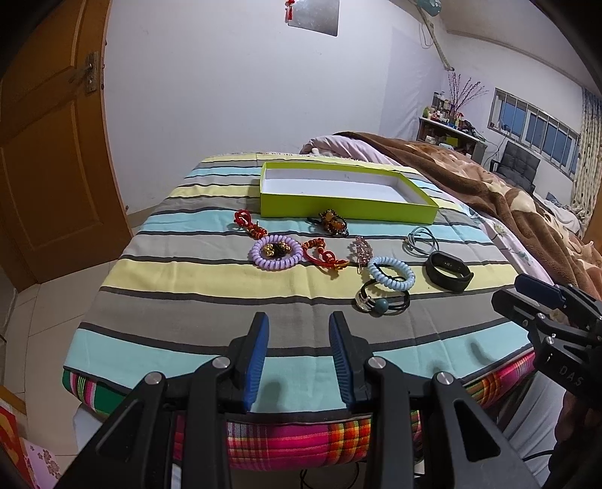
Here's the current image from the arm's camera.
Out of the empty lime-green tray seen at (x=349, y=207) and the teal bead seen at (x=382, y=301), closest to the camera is the teal bead.
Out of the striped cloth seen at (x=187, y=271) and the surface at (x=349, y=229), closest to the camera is the striped cloth seen at (x=187, y=271).
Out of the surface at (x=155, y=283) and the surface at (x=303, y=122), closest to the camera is the surface at (x=155, y=283).
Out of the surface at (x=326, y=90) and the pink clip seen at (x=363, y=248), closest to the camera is the pink clip seen at (x=363, y=248).
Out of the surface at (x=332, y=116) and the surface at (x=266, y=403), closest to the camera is the surface at (x=266, y=403).
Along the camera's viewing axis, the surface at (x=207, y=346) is one hundred fifty-eight millimetres out.
